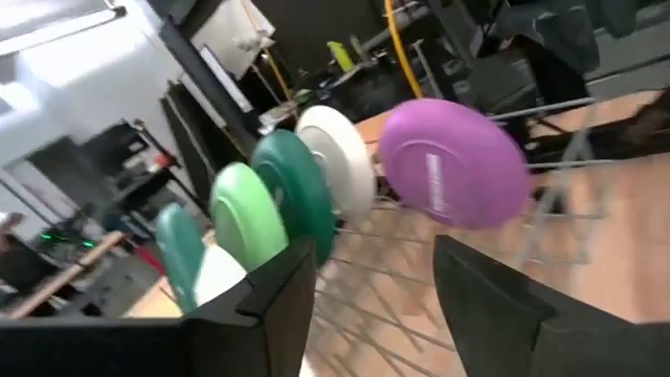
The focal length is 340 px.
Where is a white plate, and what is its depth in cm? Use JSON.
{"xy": [329, 135], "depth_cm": 56.3}
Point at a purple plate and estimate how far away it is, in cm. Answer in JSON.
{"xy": [450, 156], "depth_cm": 35.4}
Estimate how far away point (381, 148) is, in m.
0.42
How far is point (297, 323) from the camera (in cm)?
7.9
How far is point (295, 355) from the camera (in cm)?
7.9
